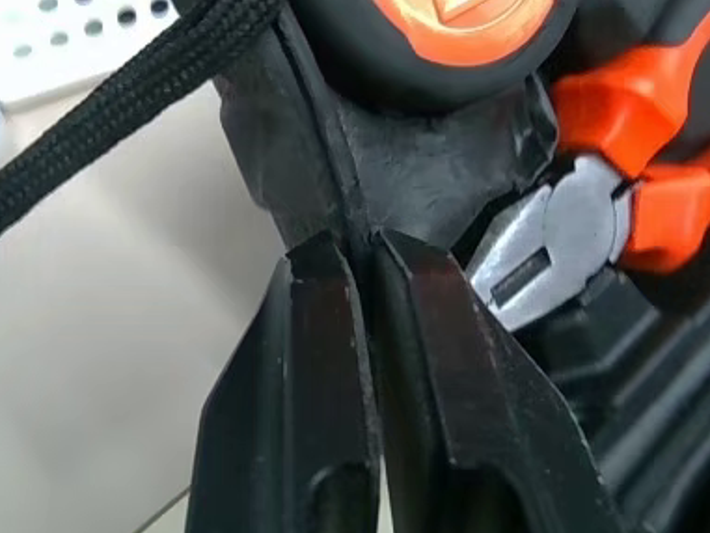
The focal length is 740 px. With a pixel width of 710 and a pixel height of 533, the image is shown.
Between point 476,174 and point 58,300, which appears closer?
point 476,174

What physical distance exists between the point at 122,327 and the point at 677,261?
0.135m

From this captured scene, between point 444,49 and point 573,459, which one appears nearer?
point 573,459

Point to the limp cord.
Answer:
(54, 181)

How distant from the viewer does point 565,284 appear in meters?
0.134

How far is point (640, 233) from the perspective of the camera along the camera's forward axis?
14.4 cm

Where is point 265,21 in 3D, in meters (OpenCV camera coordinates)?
(-0.011, -0.030, 0.087)

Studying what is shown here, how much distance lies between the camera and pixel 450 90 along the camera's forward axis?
102 millimetres

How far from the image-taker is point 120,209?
0.231m

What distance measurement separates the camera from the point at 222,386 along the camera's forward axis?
68 mm

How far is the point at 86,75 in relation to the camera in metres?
0.285

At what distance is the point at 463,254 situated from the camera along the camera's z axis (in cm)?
12.5

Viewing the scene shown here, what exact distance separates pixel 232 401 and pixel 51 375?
0.442ft

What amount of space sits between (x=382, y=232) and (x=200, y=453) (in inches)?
1.77

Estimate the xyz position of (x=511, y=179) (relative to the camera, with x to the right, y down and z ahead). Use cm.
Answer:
(2.7, -1.5, 13.0)

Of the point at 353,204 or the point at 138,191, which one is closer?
the point at 353,204

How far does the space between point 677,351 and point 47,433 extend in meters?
0.136

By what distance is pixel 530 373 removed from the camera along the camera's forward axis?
0.071 meters

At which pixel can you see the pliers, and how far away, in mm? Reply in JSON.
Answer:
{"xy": [632, 189], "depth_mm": 140}
